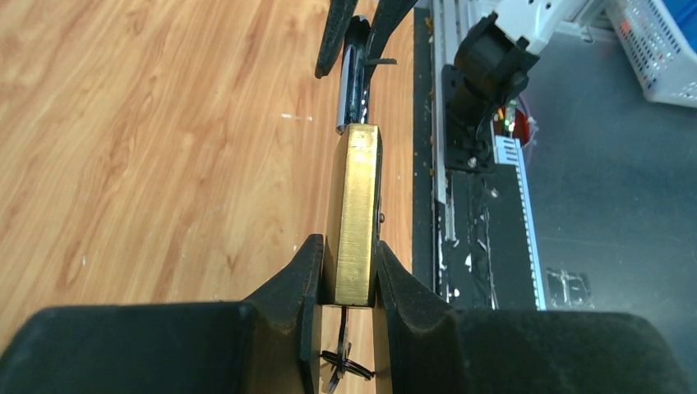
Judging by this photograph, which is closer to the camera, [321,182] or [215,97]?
[321,182]

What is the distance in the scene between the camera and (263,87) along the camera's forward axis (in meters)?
0.505

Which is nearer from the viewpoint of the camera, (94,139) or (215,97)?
(94,139)

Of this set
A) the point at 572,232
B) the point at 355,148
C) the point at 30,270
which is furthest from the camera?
the point at 572,232

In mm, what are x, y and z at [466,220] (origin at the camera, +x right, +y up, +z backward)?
(143, -25, -453)

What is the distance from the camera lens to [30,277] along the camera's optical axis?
1.154 ft

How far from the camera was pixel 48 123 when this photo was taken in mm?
431

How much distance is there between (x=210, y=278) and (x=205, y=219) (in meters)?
0.070

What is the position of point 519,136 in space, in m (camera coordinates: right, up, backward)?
(0.248, 0.096, -0.533)

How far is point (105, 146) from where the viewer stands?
0.429 m

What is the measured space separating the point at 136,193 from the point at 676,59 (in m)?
0.780

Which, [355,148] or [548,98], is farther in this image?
[548,98]

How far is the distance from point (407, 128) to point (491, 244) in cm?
19.7

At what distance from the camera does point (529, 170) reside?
0.503m

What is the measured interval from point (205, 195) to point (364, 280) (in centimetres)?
37.6

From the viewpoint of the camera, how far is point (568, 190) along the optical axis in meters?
0.497

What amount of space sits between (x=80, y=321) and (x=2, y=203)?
493mm

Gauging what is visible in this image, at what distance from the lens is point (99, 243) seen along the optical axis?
37.7cm

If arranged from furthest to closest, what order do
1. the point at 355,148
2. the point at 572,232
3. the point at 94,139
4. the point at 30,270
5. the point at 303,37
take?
the point at 303,37
the point at 572,232
the point at 94,139
the point at 30,270
the point at 355,148

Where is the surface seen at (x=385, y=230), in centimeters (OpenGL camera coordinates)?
(3.7, -3.6, -43.0)

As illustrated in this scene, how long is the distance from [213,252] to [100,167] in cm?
17.5

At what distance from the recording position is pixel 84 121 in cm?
44.0

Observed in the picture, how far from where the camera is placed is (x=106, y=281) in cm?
36.0
